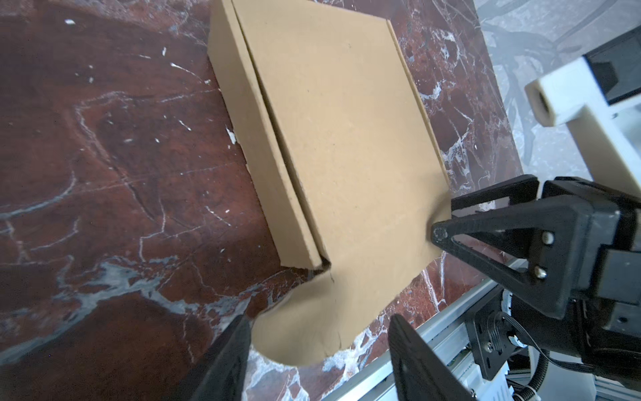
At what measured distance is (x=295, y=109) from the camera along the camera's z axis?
129 mm

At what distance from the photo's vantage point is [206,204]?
14.2cm

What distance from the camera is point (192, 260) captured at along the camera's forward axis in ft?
0.43

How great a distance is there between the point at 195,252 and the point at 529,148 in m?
0.69

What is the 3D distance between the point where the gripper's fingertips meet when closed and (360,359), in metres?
0.11

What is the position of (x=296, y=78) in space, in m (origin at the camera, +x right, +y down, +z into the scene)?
(-0.014, -0.067, 0.134)

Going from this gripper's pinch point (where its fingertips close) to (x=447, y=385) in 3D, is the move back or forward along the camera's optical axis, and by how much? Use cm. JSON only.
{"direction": "back", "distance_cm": 3.6}

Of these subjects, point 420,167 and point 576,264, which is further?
point 420,167

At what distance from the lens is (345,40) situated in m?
0.17

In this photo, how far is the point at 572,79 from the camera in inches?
5.07

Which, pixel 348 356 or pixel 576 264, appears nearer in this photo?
pixel 576 264

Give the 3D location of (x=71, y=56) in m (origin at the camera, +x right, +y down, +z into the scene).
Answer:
(-0.133, -0.071, 0.120)

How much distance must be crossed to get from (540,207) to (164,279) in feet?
0.71

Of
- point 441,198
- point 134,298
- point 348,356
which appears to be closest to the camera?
point 134,298

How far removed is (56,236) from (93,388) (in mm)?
67

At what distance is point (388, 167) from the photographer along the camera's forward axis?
6.41 inches

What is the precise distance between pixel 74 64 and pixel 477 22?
0.70 meters

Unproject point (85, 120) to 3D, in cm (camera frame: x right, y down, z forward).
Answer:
(-12.3, -3.9, 11.8)

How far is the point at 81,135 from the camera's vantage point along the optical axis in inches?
4.58

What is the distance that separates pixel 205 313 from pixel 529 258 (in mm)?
202

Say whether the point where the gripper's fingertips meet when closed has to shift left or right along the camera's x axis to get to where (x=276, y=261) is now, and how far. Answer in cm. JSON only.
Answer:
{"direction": "left", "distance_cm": 3.0}

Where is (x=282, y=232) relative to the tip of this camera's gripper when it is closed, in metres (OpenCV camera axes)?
(-0.023, -0.030, 0.047)

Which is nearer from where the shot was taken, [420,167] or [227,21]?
[227,21]

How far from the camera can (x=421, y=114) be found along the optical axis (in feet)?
0.66

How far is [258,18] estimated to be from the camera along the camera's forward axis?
129mm

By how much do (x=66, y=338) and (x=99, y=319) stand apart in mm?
12

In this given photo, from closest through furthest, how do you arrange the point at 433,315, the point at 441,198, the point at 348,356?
the point at 348,356, the point at 441,198, the point at 433,315
